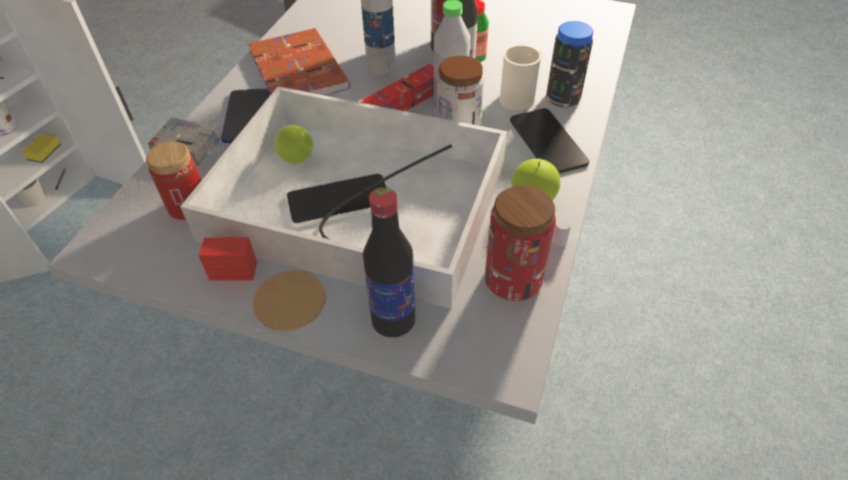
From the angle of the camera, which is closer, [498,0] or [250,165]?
[250,165]

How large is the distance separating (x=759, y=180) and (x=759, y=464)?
108.9 cm

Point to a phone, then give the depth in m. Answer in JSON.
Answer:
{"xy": [549, 140], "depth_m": 1.074}

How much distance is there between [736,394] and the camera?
1.70m

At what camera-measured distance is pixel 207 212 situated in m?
0.88

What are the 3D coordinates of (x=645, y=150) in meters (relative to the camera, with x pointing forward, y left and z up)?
(2.362, -0.833, 0.337)

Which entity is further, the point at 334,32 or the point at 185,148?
the point at 334,32

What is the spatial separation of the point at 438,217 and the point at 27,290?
161.6 cm

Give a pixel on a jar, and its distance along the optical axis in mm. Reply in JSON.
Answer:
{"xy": [519, 242], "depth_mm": 767}

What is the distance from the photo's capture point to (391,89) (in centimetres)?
112.1

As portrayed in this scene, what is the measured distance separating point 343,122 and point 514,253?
441mm

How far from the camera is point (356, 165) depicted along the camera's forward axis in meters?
1.05

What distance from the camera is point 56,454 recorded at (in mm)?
1612

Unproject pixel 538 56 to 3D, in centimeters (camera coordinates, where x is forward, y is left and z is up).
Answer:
(110.2, -20.1, 32.2)

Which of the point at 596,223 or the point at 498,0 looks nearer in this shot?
the point at 498,0

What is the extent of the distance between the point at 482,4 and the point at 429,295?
0.62 metres

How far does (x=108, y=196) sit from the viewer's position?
87.86 inches

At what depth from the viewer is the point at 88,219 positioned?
215.8 centimetres

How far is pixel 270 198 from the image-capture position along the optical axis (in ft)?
3.27
